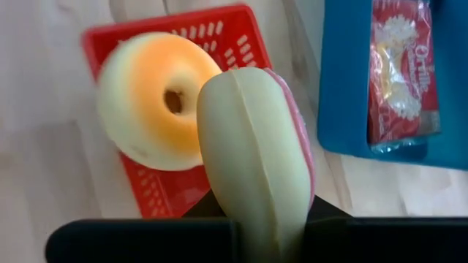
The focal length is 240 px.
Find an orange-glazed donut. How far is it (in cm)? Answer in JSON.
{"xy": [150, 98], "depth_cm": 13.3}
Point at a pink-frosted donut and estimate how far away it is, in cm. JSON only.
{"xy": [256, 147], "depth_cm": 6.4}
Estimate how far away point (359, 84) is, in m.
0.199
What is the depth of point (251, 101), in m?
0.070
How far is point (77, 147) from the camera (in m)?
0.198
